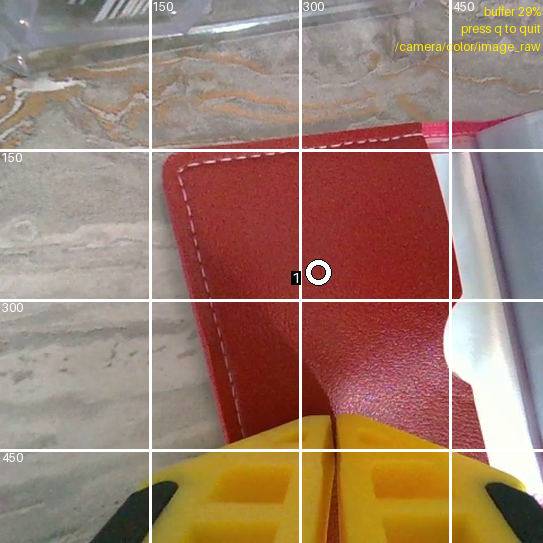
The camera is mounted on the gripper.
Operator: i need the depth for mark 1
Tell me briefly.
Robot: 4 inches.
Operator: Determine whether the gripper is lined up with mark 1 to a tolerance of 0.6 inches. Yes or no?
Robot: no
